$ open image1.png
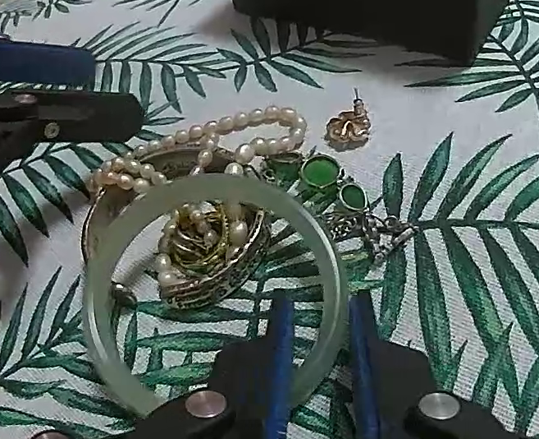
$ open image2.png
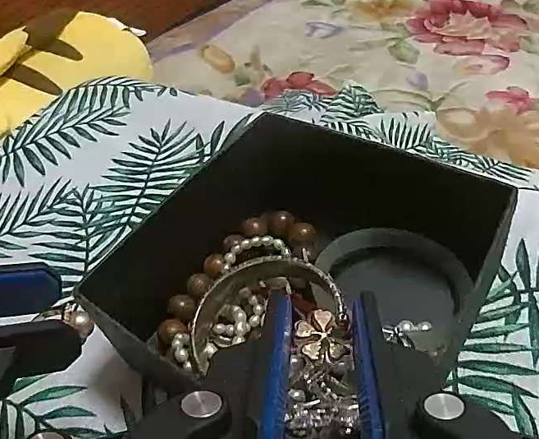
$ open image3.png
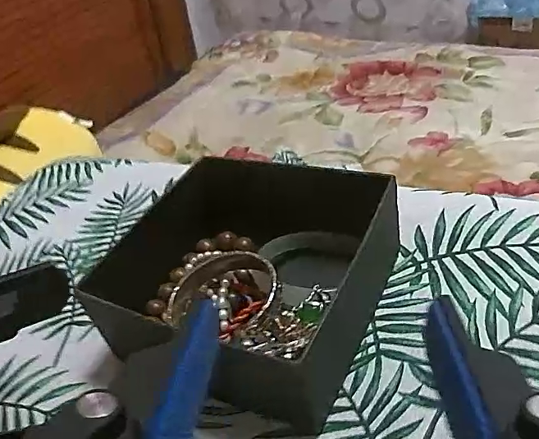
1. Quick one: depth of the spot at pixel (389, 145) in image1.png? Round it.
about 17 centimeters
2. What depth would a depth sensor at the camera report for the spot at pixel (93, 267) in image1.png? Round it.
about 13 centimeters
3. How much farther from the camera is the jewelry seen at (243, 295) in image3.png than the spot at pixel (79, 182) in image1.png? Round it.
8 centimeters
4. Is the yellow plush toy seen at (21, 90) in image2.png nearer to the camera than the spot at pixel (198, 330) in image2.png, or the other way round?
the spot at pixel (198, 330) in image2.png
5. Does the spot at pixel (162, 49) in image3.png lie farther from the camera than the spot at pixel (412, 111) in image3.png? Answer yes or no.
yes
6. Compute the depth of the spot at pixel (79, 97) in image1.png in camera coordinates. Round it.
about 16 centimeters
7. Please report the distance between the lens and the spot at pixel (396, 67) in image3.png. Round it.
about 121 centimeters
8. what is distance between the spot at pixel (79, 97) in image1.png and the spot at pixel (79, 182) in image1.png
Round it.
about 4 centimeters
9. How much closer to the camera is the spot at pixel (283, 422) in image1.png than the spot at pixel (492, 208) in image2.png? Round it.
11 centimeters
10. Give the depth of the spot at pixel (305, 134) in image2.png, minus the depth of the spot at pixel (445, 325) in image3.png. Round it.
13 centimeters
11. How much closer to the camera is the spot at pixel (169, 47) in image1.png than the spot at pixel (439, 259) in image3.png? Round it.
5 centimeters
